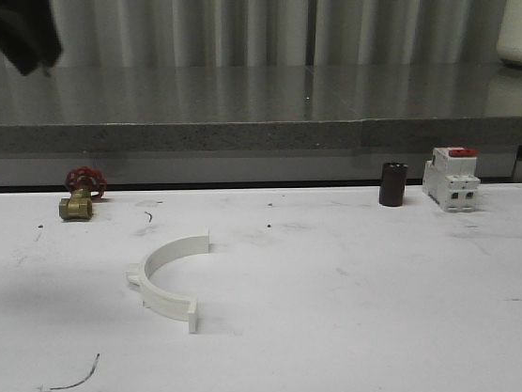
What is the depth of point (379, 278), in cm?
43.9
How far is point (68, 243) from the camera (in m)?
0.517
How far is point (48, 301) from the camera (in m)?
0.413
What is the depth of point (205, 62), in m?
1.283
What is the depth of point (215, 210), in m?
0.597
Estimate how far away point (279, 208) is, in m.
0.600
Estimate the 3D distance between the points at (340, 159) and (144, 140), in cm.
27.4
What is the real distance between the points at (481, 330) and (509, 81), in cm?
91.7
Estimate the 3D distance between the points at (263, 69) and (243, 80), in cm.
8.4
